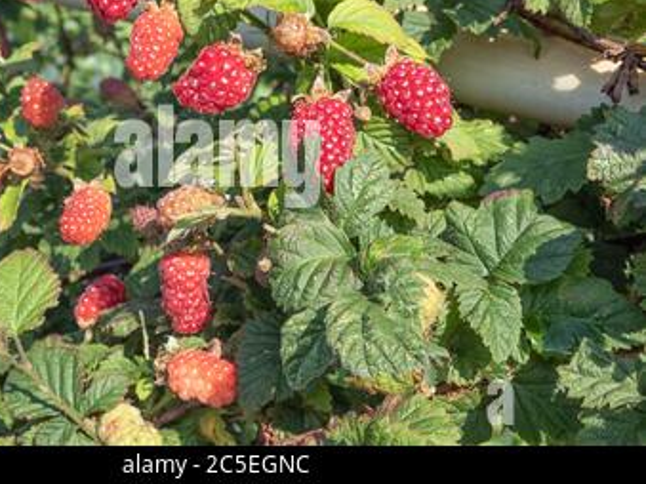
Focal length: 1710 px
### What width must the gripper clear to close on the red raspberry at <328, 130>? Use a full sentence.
The red raspberry at <328, 130> measures 1.9 cm across.

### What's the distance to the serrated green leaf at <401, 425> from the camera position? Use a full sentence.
The depth at the serrated green leaf at <401, 425> is 46.6 cm.

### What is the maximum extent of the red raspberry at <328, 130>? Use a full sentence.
Based on the photo, the length of the red raspberry at <328, 130> is estimated at 3.1 cm.

